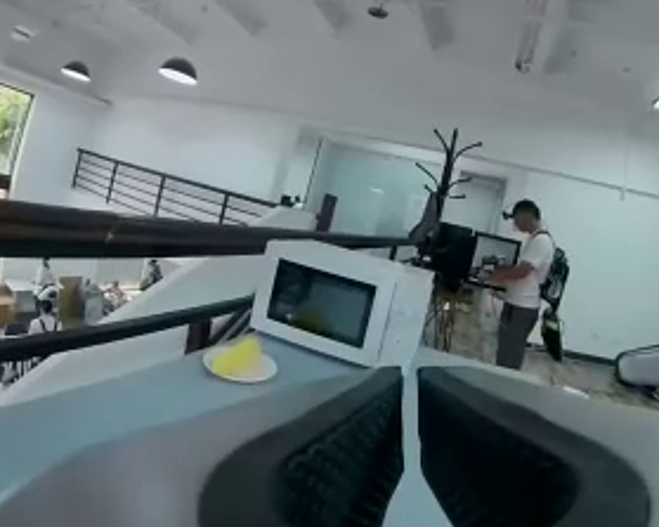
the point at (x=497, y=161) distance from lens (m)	3.88
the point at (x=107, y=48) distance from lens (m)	6.15
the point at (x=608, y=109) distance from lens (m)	3.19
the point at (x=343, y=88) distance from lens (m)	4.64
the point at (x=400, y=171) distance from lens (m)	5.16
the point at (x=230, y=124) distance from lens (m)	5.35
